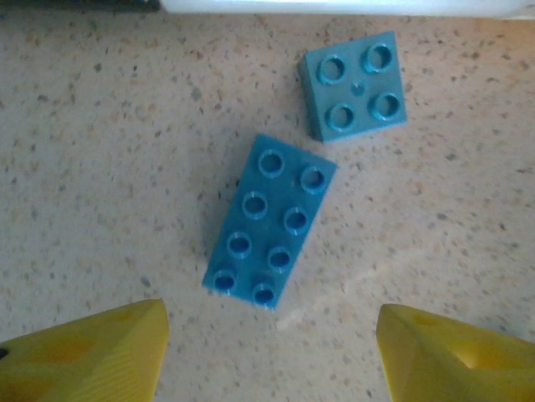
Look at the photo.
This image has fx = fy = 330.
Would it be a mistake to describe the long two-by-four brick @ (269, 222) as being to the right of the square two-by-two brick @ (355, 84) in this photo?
Yes.
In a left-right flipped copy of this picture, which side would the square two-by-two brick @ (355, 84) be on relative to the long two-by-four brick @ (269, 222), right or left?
Left.
